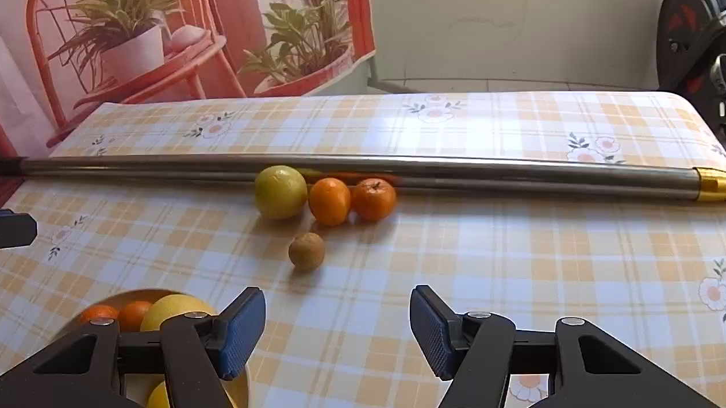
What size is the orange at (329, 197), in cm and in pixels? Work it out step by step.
True size ≈ 3.9 cm
Edges: (329, 177), (329, 225)
Size in pixels = 225 − 177 = 48 px
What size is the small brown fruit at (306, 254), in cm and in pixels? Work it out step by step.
True size ≈ 2.8 cm
Edges: (306, 233), (306, 270)
Size in pixels = 270 − 233 = 37 px
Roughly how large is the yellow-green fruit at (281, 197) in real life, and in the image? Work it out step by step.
True size ≈ 4.5 cm
Edges: (281, 165), (281, 219)
Size in pixels = 219 − 165 = 54 px
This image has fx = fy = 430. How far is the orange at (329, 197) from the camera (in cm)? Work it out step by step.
Distance from the camera = focal length × true size / size in pixels = 430 × 3.9 / 48 = 34.9 cm
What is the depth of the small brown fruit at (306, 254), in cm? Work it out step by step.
Distance from the camera = focal length × true size / size in pixels = 430 × 2.8 / 37 = 32.5 cm
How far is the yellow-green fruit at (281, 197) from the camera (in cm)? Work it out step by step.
Distance from the camera = focal length × true size / size in pixels = 430 × 4.5 / 54 = 35.8 cm
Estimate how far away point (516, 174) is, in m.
0.331
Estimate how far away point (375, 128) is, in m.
0.462
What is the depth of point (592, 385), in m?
0.061
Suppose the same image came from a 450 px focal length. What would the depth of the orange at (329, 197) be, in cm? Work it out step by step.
Distance from the camera = focal length × true size / size in pixels = 450 × 3.9 / 48 = 36.6 cm
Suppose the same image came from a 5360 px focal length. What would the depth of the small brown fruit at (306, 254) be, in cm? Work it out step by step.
Distance from the camera = focal length × true size / size in pixels = 5360 × 2.8 / 37 = 405.6 cm
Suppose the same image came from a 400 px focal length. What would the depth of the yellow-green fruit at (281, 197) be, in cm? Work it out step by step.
Distance from the camera = focal length × true size / size in pixels = 400 × 4.5 / 54 = 33.3 cm
